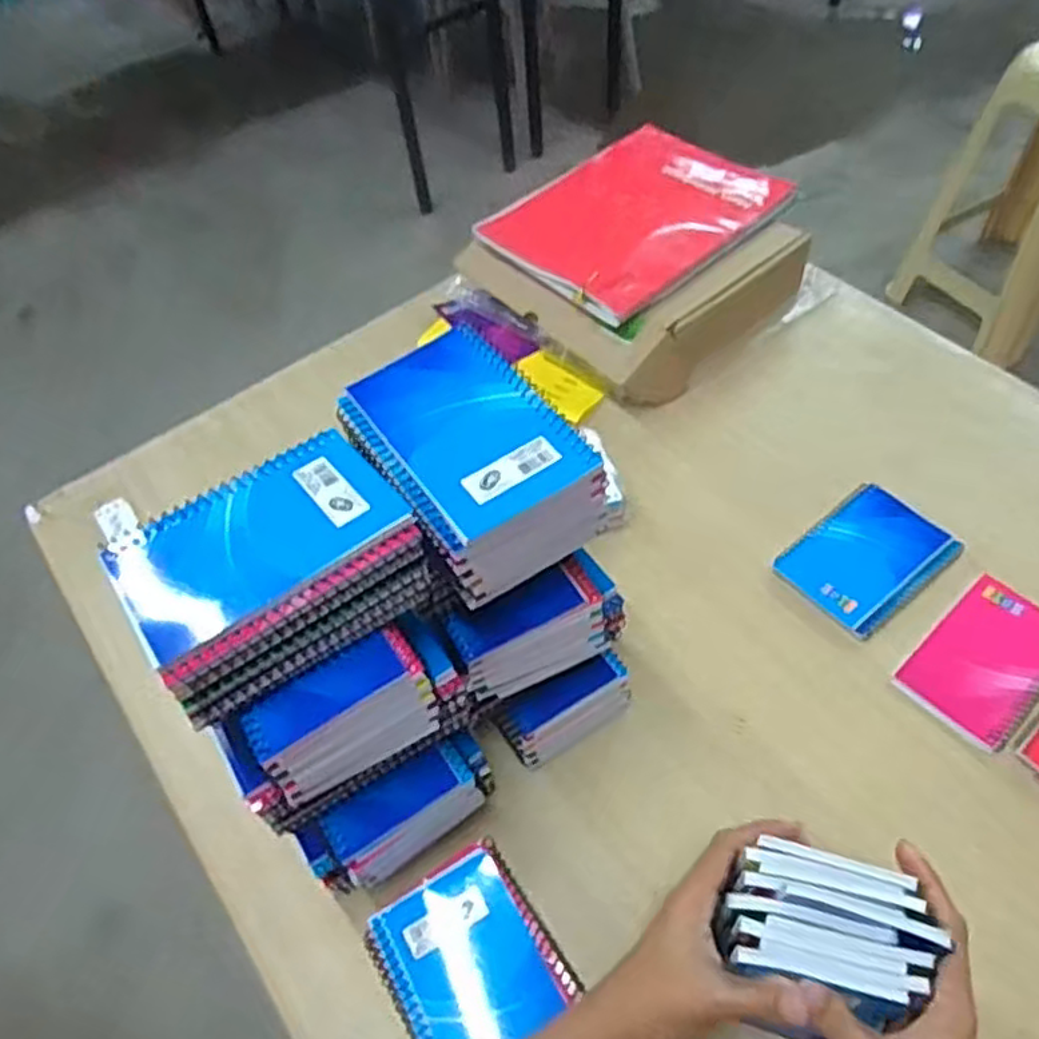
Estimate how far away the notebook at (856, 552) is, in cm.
67.3
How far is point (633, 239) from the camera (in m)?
0.864
